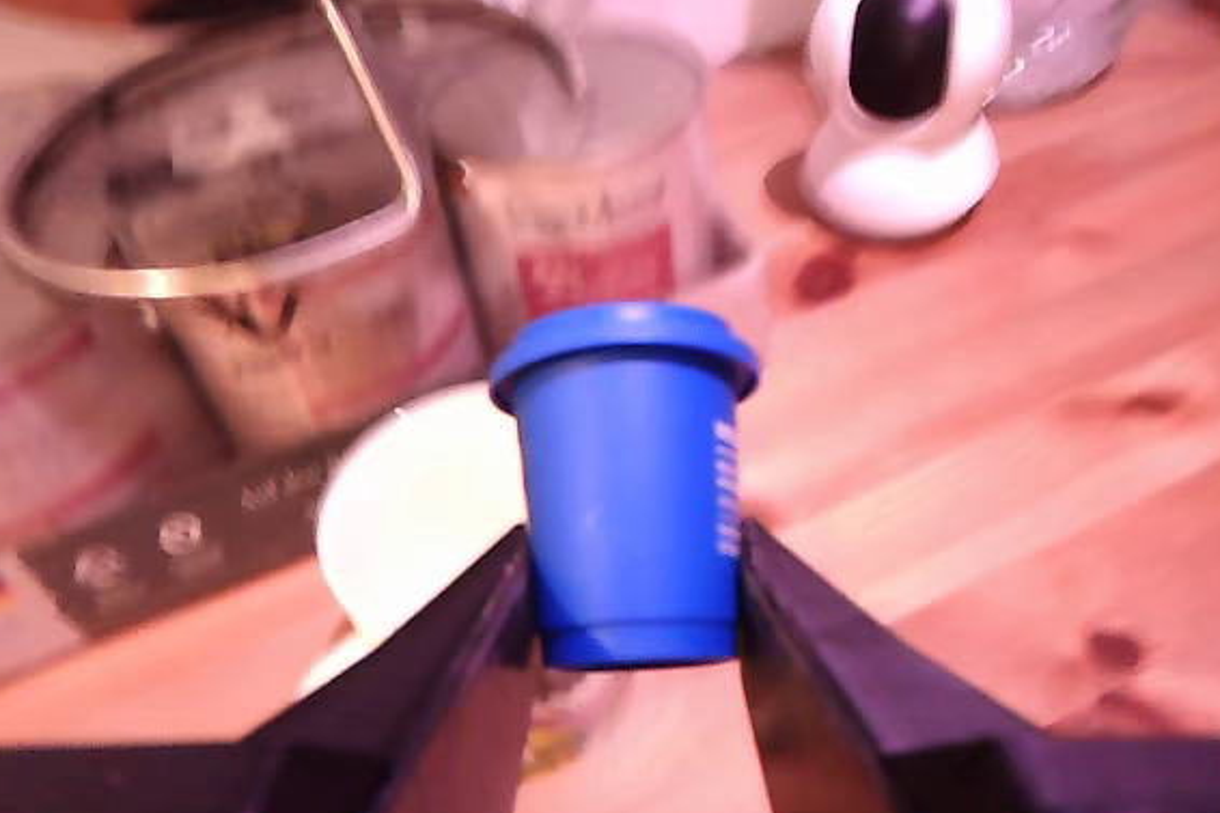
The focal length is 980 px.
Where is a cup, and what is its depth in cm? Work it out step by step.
Pixel: (621, 393)
Edge pixels: (625, 302), (625, 667)
Size in pixels = 667 − 302 = 365 px
Actual size ≈ 4.1 cm
Distance from the camera = focal length × actual size / size in pixels = 980 × 4.1 / 365 = 11.0 cm
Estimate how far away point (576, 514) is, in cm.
11.2
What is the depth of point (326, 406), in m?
0.319
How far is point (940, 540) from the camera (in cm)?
32.3
